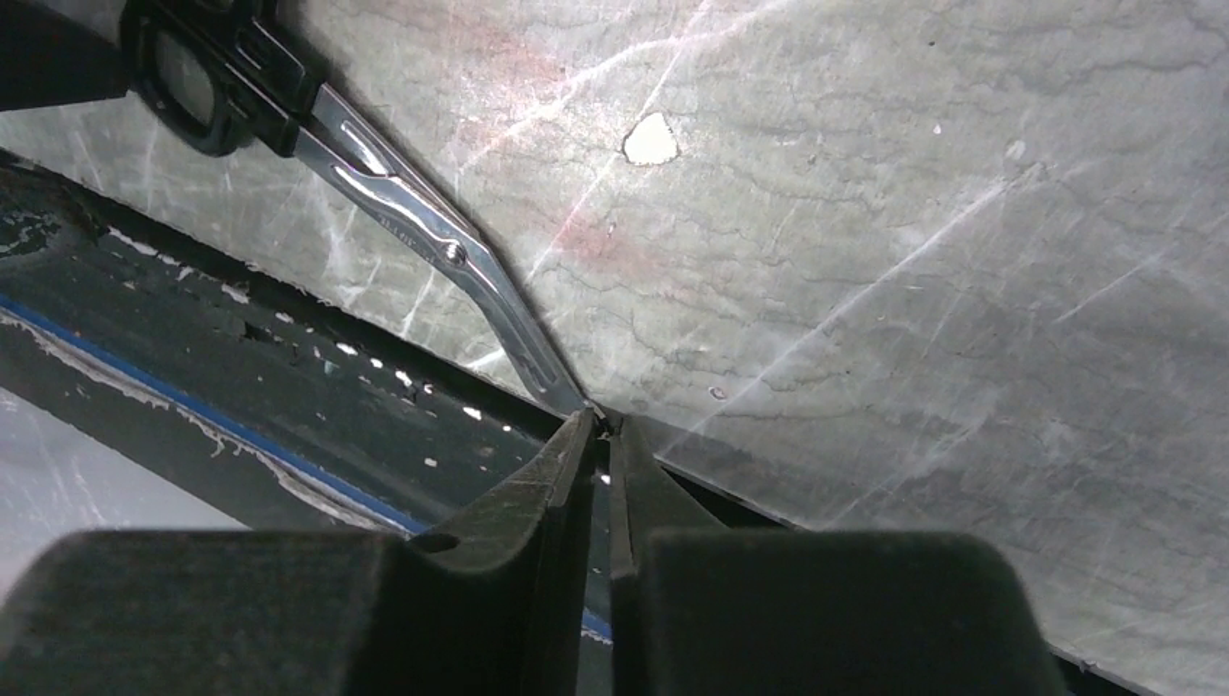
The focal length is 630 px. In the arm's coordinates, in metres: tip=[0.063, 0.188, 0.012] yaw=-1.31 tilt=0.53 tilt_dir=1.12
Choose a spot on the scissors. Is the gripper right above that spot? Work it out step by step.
Scissors: pixel (278, 105)
Going straight down, the gripper lands at: (608, 415)
Error right in the image ≈ -0.075 m
Error up in the image ≈ 0.068 m
Image right, in the arm's axes = (cos(yaw), sin(yaw)) = (cos(-1.31), sin(-1.31)) = (0.258, -0.966)
Image up, in the arm's axes = (-sin(yaw), cos(yaw)) = (0.966, 0.258)
Move = error right × image right + error up × image up = -0.075 × (0.258, -0.966) + 0.068 × (0.966, 0.258) = (0.046, 0.090) m
Target = tip + move = (0.063, 0.188) + (0.046, 0.090) = (0.109, 0.278) m
Distance to move = √(0.046² + 0.090²) = 0.101 m
Lined up (within 0.02 m)? 0.101 ≥ 0.02, so no
